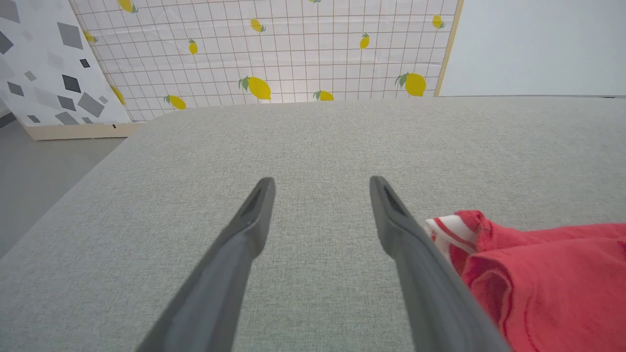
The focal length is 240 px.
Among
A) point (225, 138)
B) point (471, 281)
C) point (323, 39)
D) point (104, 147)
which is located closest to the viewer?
point (471, 281)

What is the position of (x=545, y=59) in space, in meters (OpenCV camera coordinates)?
(1.039, -0.482, 1.010)

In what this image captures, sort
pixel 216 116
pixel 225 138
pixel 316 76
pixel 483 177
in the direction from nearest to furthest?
pixel 483 177 → pixel 225 138 → pixel 216 116 → pixel 316 76

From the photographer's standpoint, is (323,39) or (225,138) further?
(323,39)

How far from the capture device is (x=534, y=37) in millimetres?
957

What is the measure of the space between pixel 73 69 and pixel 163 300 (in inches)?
46.93

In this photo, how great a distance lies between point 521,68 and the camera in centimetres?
103.8

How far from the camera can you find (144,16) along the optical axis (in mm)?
773

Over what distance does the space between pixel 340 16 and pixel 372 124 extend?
61.6 cm

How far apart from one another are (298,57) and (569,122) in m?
0.754

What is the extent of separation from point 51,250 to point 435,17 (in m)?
1.036

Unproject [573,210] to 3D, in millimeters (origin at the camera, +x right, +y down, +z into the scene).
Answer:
(236, 39, 203)

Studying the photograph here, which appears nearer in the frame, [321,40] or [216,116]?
[216,116]

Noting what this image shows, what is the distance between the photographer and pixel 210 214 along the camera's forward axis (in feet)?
0.738

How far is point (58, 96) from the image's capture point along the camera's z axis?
37.75 inches

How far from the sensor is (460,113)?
0.357 m

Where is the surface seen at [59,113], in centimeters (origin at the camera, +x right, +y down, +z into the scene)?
(-113.1, -24.1, 101.7)

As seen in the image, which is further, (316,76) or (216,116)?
(316,76)

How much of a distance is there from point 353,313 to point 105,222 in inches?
9.83

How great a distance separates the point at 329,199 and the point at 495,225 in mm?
128

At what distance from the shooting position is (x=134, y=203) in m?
0.247

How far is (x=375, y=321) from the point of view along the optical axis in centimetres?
15.1

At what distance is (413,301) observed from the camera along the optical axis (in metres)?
0.064
